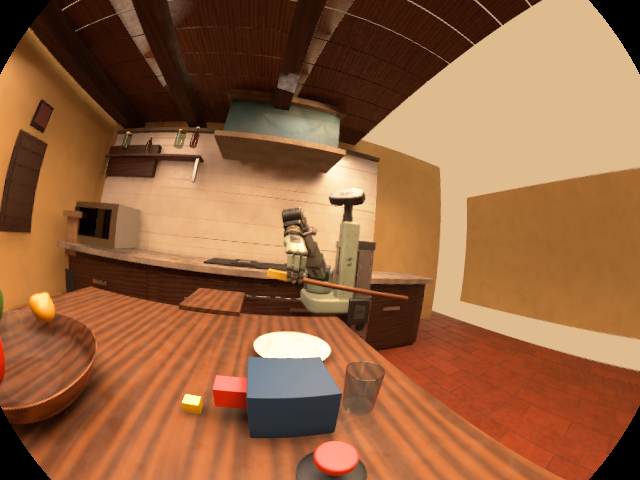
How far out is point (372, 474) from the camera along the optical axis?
19.1 cm

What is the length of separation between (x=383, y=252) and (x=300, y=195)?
5.480 feet

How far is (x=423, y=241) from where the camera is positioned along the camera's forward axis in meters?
3.719

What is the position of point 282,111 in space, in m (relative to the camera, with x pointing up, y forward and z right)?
(1.439, 2.117, -0.420)

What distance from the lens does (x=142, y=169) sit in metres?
2.086

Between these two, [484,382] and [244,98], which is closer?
[484,382]

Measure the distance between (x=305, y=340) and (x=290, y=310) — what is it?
134.0 centimetres

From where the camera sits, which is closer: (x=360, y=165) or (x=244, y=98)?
(x=244, y=98)

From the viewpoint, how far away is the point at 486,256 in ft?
15.276

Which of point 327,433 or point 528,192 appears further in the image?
point 528,192

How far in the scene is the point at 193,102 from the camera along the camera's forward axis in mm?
1940

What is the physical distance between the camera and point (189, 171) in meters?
2.365

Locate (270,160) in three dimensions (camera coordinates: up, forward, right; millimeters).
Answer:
(984, 2520, -613)

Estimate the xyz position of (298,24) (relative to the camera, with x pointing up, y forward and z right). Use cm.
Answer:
(148.1, 96.2, -14.8)

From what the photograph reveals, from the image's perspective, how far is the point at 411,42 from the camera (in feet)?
3.790

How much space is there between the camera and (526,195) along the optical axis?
347.9 cm

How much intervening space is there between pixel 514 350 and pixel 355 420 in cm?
326.0

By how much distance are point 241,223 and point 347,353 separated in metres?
2.246

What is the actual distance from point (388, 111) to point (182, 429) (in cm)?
301.7

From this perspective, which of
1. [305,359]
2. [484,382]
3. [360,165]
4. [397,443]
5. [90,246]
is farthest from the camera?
[360,165]

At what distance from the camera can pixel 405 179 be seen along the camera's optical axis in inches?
142.79

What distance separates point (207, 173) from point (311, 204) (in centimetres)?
143.2

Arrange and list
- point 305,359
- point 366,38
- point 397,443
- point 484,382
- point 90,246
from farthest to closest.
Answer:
point 90,246
point 484,382
point 366,38
point 305,359
point 397,443
